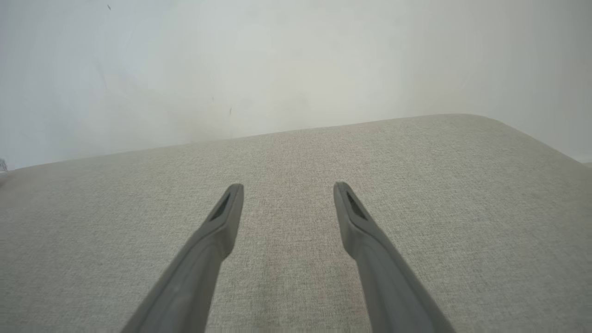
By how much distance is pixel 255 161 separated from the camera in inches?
11.60

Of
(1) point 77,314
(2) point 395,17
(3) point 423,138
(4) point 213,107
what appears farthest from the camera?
(4) point 213,107

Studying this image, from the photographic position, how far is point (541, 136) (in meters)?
0.560

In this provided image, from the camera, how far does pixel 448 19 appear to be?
1.429ft

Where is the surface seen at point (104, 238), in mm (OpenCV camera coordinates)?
(-181, 51, 206)

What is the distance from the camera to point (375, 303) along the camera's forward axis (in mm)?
64

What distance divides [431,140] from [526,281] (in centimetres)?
20.0

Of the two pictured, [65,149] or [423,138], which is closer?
[423,138]

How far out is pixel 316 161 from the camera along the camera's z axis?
0.276 m

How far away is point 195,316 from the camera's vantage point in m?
0.061

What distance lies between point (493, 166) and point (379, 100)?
0.339 meters

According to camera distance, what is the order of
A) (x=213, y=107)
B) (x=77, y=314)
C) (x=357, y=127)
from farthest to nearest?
(x=213, y=107) → (x=357, y=127) → (x=77, y=314)

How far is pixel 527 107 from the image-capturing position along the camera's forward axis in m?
0.525

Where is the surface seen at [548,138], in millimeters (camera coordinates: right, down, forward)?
(657, -121, 563)

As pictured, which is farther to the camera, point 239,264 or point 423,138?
point 423,138

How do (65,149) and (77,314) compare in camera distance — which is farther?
(65,149)

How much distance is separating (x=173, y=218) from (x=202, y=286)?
175mm

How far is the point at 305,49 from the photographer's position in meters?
0.469

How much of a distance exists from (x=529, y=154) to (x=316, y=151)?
0.248 meters

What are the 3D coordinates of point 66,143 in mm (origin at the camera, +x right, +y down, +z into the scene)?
(-616, -110, 577)

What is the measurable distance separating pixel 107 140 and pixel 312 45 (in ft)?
1.852

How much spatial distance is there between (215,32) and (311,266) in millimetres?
499

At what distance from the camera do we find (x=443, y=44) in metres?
0.461
